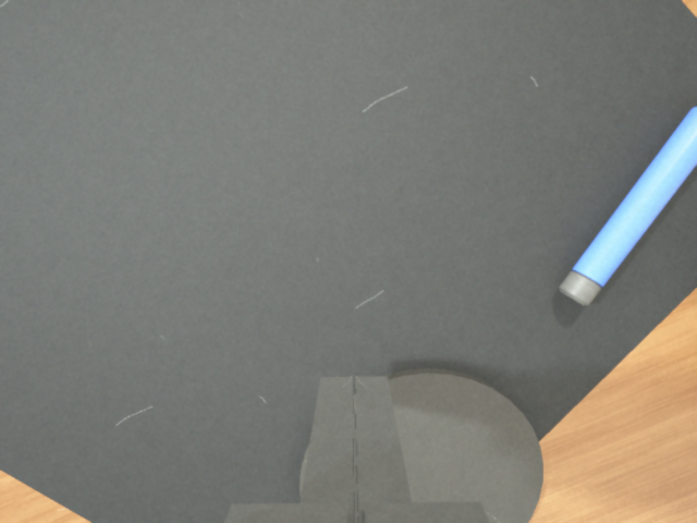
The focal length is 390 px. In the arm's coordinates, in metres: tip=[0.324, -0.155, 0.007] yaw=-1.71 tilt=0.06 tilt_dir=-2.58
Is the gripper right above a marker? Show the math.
Marker: at (634, 214)
Spot straight below the gripper: (351, 362)
Error right in the image: about 0.098 m
Error up in the image: about 0.057 m
Image right, in the arm's axes = (cos(yaw), sin(yaw)) = (cos(-1.71), sin(-1.71)) = (-0.139, -0.990)
Image up, in the arm's axes = (-sin(yaw), cos(yaw)) = (0.990, -0.139)
Move = error right * image right + error up * image up = 0.098 * (-0.139, -0.990) + 0.057 * (0.990, -0.139) = (0.043, -0.105) m
Goal = tip + move = (0.324, -0.155) + (0.043, -0.105) = (0.367, -0.260) m
Length of the move = sqrt(0.043^2 + (-0.105)^2) = 0.113 m
Lined up (within 0.02 m)? 0.113 >= 0.02, so no
